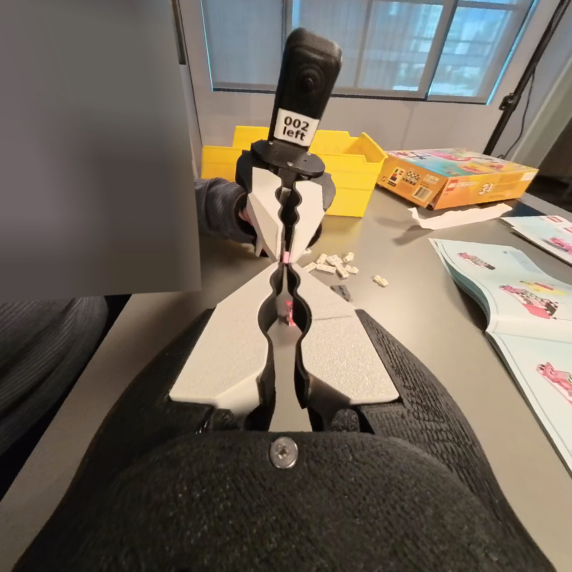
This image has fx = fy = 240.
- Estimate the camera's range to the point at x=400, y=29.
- 227.0 cm
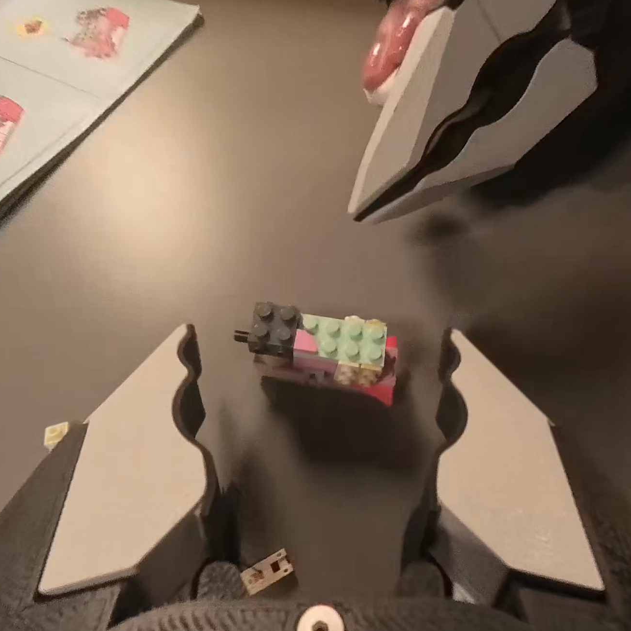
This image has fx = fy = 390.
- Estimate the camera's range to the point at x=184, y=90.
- 24.6 cm
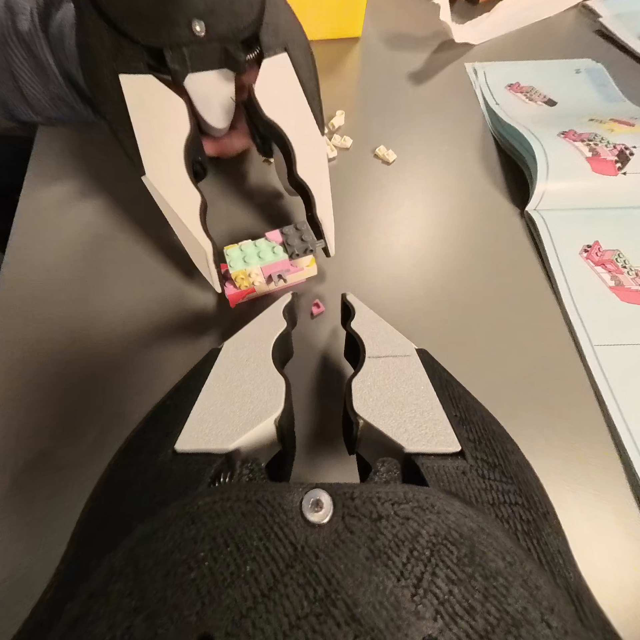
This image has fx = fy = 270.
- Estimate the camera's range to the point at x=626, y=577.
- 11.6 cm
